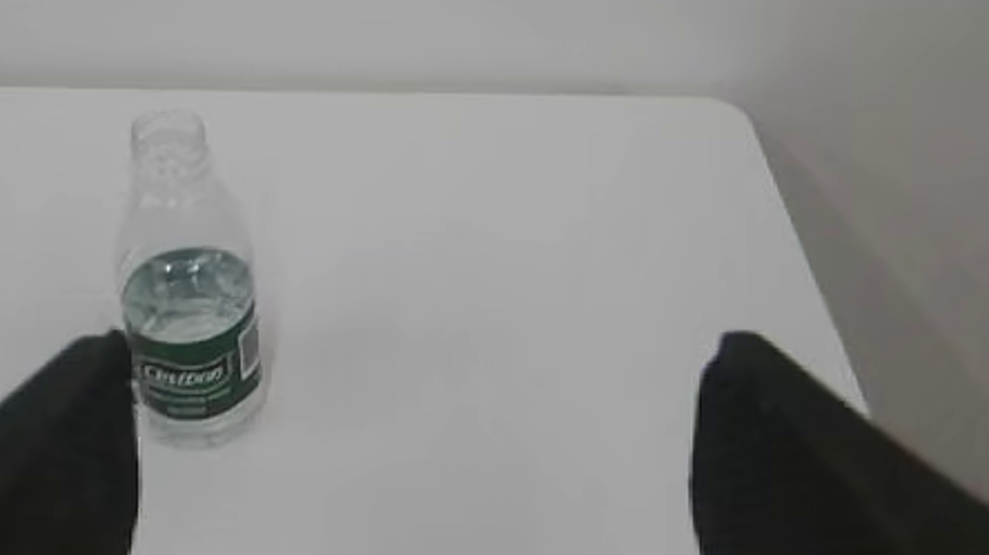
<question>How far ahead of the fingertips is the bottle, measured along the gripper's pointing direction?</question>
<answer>That'd be 291 mm.</answer>
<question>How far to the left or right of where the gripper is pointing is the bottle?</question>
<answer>87 mm left.</answer>
